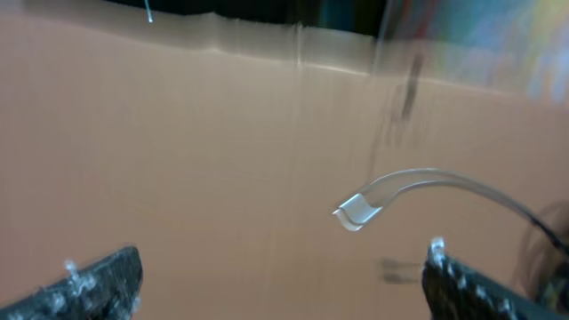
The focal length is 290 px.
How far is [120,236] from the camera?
2.078 ft

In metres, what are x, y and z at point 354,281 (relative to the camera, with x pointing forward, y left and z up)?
(0.771, -0.184, -0.324)

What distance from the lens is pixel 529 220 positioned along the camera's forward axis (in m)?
0.770

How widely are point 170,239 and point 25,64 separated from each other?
1.392 feet

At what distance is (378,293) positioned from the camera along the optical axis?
0.800 m

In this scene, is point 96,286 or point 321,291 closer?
point 96,286

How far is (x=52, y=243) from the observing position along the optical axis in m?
0.621

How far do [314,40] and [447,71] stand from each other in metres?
0.286

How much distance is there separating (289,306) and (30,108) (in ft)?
2.385

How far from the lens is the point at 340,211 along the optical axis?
2.239 ft

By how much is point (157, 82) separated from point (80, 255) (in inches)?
17.15

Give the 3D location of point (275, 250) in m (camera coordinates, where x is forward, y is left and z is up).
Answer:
(0.701, 0.025, -0.218)

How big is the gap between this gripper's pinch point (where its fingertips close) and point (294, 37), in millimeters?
506

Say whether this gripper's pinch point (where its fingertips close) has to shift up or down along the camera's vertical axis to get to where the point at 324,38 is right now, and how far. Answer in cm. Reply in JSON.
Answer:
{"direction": "up", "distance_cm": 26.1}

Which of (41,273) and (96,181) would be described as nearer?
(96,181)

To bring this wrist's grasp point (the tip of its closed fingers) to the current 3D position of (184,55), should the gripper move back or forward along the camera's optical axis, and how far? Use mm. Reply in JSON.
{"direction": "forward", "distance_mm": 423}

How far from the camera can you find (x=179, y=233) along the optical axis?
2.129 ft

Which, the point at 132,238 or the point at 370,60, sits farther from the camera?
the point at 132,238

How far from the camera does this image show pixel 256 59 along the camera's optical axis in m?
0.535

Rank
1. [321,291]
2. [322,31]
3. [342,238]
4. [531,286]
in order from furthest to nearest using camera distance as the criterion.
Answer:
[531,286] > [321,291] > [342,238] > [322,31]

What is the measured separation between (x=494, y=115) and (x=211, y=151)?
0.624 m

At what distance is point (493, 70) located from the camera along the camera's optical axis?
0.599m

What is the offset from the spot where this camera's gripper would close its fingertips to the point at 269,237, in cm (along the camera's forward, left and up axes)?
(58.9, 3.6, -14.9)

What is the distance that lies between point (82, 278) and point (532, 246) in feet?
3.525

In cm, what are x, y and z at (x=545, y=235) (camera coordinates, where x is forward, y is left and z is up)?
(79.8, -72.6, -20.9)

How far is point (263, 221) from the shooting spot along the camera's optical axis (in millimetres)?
666

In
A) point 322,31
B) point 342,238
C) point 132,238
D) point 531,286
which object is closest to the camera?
point 322,31
